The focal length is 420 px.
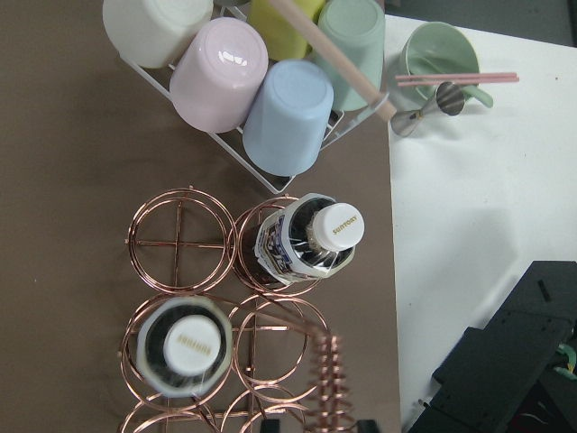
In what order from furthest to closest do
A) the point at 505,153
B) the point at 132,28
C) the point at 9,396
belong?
1. the point at 505,153
2. the point at 9,396
3. the point at 132,28

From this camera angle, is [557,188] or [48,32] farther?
[557,188]

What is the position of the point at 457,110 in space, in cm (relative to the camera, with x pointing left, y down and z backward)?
(-22.5, -14.5, -56.1)

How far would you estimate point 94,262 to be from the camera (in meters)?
0.42

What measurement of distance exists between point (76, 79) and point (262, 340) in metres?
0.34

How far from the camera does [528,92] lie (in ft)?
2.49

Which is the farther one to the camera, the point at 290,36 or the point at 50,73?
the point at 50,73

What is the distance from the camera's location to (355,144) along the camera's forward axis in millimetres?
524

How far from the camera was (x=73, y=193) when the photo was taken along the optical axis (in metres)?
0.42

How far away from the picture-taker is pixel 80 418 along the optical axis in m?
0.41

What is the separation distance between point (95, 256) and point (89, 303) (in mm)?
47

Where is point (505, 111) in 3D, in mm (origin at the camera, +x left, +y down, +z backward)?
(-381, -189, -737)

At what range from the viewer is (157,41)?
12.93 inches

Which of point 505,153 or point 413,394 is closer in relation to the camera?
point 413,394

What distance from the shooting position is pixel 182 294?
44.5cm

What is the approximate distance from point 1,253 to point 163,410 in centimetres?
22.0

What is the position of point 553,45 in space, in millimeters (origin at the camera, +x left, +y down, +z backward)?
(-502, -330, -792)

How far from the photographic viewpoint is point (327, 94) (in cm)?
33.7

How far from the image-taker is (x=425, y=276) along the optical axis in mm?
655

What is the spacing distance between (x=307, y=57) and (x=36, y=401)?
422 mm

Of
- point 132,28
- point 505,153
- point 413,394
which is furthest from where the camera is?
point 505,153

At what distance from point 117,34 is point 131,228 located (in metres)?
0.19

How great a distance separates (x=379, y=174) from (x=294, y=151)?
0.20 metres
